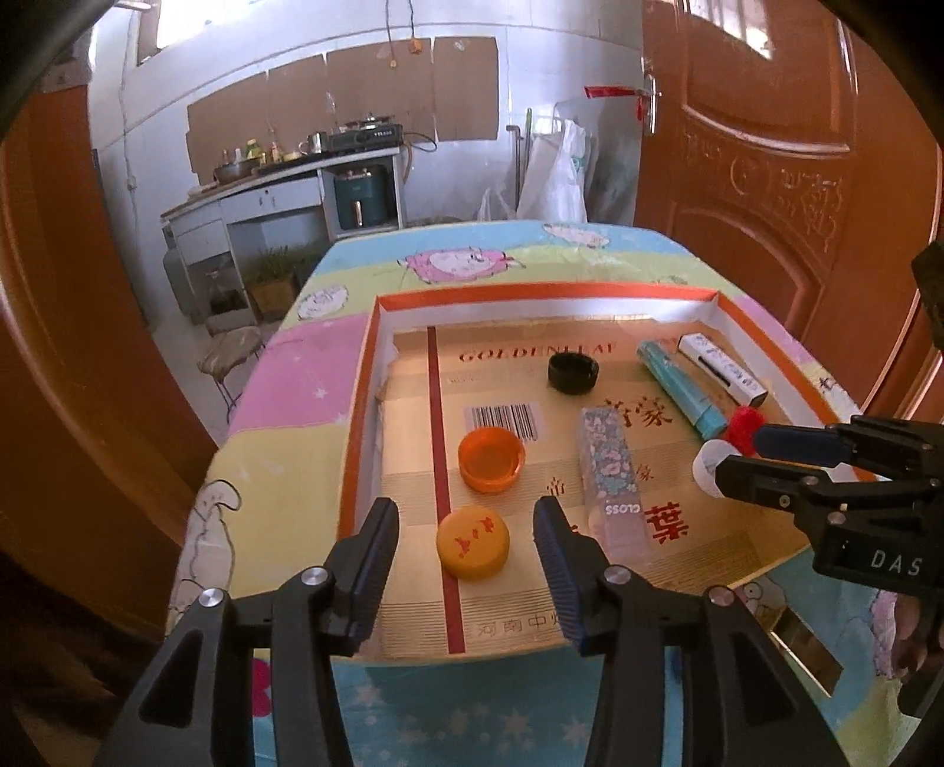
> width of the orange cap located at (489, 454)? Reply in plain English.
The orange cap located at (489, 454) has a width of 29 mm.
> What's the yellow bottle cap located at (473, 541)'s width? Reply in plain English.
In reality, the yellow bottle cap located at (473, 541) is 29 mm wide.
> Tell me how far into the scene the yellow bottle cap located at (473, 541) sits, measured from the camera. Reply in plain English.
The image puts the yellow bottle cap located at (473, 541) at a depth of 136 mm.
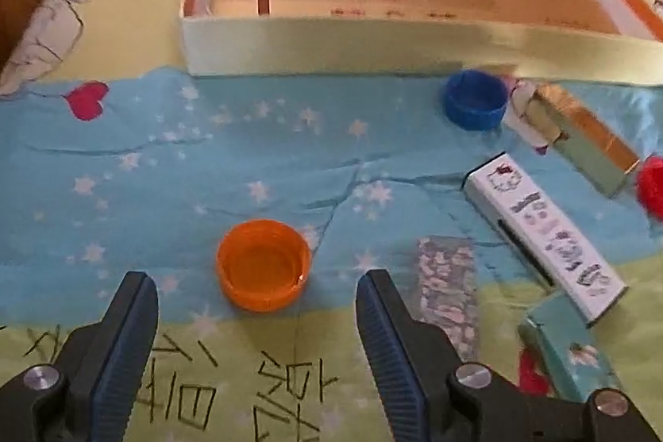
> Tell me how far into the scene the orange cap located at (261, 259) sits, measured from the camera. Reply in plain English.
The image puts the orange cap located at (261, 259) at a depth of 160 mm.
